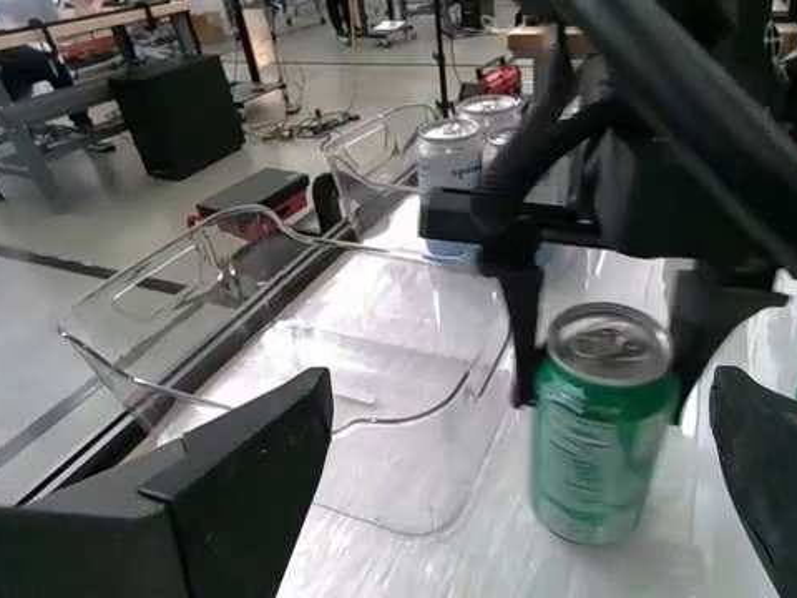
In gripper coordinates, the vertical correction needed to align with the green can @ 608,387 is 48 mm down.
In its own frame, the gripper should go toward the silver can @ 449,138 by 33 mm left and 31 mm up.
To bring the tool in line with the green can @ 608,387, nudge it right.
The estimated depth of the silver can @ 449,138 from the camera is 467 mm.
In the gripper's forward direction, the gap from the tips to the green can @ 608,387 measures 91 mm.
